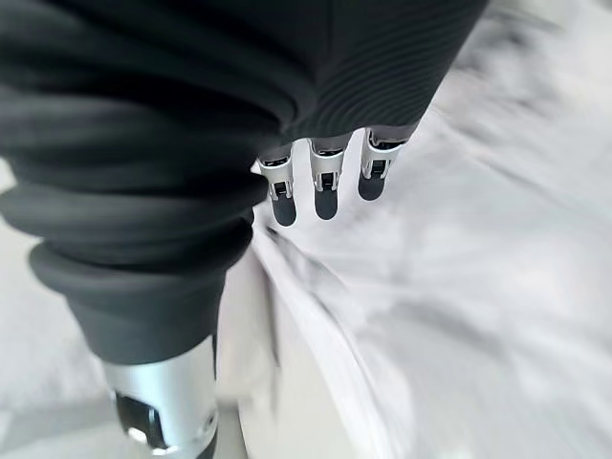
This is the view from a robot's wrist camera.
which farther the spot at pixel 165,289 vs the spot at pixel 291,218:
the spot at pixel 291,218
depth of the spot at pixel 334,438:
0.37 meters
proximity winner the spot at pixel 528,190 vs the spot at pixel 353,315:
the spot at pixel 528,190
